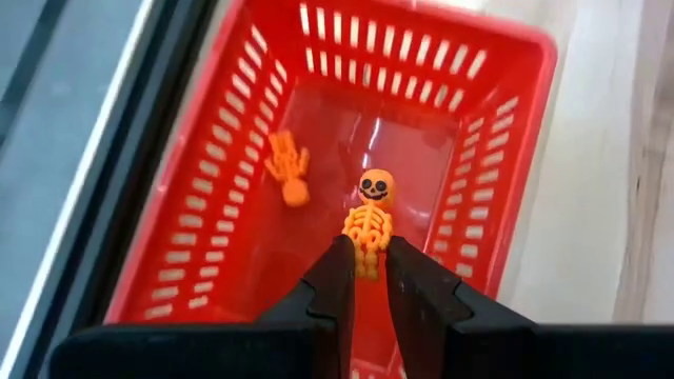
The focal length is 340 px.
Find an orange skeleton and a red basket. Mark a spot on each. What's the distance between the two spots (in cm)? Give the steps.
Orange skeleton: pixel (286, 164), depth: about 15.6 cm
Red basket: pixel (403, 85), depth: about 15.4 cm
Difference across the image: about 6.4 cm
Depth difference = 15.6 - 15.4 = 0.2 cm
Total distance = sqrt(difference across the image^2 + depth difference^2) = sqrt(6.4^2 + 0.2^2) = 6.4 cm
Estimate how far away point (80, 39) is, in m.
1.034
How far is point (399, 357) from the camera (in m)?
0.151
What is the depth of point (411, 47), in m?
0.133
